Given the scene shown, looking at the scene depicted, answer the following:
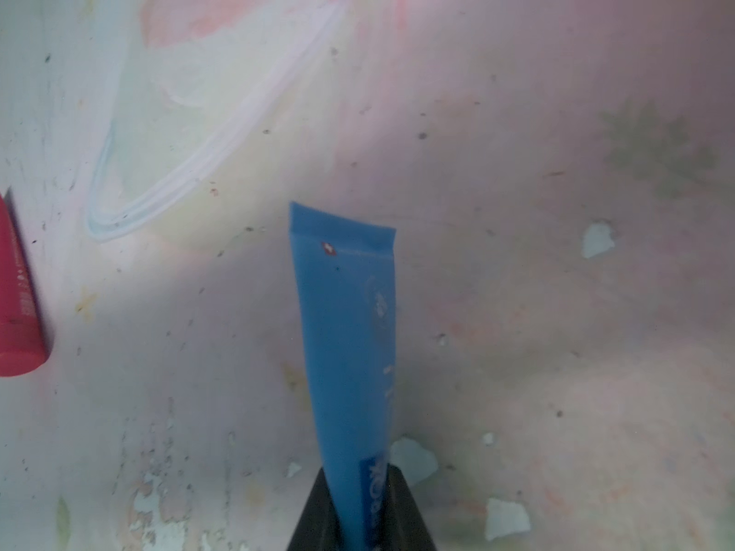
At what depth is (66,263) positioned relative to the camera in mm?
214

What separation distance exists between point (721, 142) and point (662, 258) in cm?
3.7

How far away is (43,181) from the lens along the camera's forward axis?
23.7cm

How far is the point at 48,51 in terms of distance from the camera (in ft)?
0.835

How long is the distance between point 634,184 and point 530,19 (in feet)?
0.231

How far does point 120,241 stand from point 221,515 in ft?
0.541

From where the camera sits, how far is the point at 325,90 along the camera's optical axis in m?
0.152

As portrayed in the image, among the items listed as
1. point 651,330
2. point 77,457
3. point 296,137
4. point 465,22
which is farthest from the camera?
point 77,457

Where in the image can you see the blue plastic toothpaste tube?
(347,334)

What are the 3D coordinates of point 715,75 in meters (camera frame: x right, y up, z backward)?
(0.109, 0.059, -0.102)

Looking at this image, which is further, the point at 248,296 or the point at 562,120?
the point at 248,296

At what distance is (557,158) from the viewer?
114 mm

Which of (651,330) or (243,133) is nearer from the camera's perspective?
(651,330)

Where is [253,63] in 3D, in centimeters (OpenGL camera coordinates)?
(-6.2, 10.7, -17.0)

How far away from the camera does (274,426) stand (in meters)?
0.140

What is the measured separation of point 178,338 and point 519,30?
0.682ft

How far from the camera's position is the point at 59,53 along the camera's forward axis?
247 millimetres

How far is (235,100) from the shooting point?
172 mm
